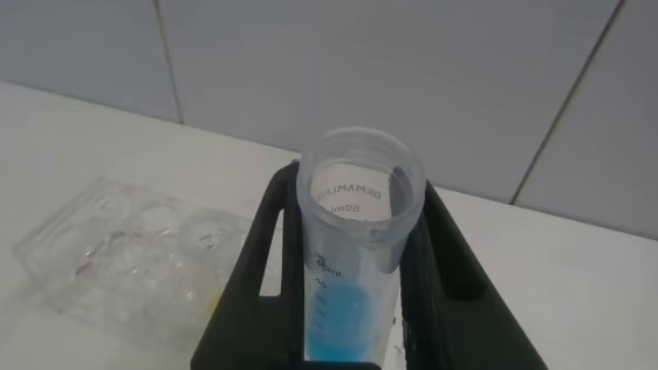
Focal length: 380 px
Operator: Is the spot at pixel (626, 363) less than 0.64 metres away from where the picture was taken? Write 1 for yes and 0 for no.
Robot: 1
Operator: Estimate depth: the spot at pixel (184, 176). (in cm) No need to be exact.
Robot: approx. 41 centimetres
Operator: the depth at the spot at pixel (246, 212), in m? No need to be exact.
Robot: approx. 0.37 metres
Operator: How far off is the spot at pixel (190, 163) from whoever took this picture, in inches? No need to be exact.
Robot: approx. 17 inches
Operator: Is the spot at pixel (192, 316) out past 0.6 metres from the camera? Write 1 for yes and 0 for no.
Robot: 0
